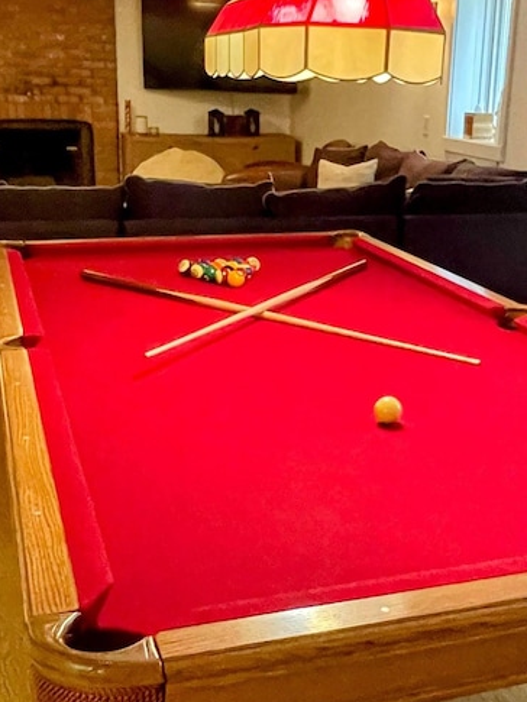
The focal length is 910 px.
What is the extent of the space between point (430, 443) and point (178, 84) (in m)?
7.64

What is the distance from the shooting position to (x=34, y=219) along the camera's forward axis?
13.2 ft

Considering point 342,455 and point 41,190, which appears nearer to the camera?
point 342,455

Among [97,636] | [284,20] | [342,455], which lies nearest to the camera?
[97,636]

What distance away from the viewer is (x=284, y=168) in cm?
738

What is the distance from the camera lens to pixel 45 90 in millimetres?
8674

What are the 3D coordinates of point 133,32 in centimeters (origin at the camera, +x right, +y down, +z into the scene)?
(-120, -296, 872)

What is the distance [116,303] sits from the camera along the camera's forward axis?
2.58 m

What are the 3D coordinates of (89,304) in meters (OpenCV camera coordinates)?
(-0.48, -0.13, 2.56)

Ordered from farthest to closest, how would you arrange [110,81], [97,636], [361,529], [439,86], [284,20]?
[110,81]
[439,86]
[284,20]
[361,529]
[97,636]

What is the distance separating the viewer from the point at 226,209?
4253mm

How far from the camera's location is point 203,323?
95.1 inches

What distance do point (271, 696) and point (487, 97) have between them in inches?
235

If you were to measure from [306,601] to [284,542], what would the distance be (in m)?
0.17

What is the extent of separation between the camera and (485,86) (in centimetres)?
640

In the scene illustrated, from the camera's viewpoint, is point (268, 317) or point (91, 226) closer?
point (268, 317)

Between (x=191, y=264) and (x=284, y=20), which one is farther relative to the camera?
(x=191, y=264)

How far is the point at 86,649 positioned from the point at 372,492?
21.6 inches

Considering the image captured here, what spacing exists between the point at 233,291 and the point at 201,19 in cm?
645

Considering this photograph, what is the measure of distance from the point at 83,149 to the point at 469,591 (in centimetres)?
835

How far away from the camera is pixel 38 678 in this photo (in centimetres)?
106

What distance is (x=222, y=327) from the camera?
7.67 feet

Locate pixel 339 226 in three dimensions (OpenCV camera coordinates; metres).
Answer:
(0.36, -0.59, 4.33)
